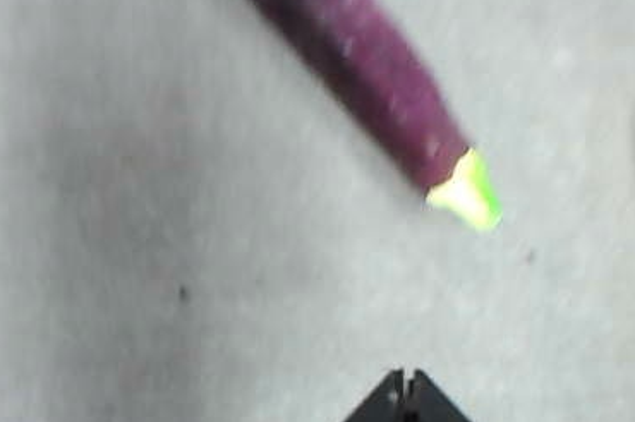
Query: How much approach distance remains between the fingertips and the green cap at (x=467, y=194)? Tell me briefly.
Result: About 17.8 cm.
Query: Does the end effector have to travel left to line up with the green cap at (x=467, y=194)? Yes or no?
Result: no
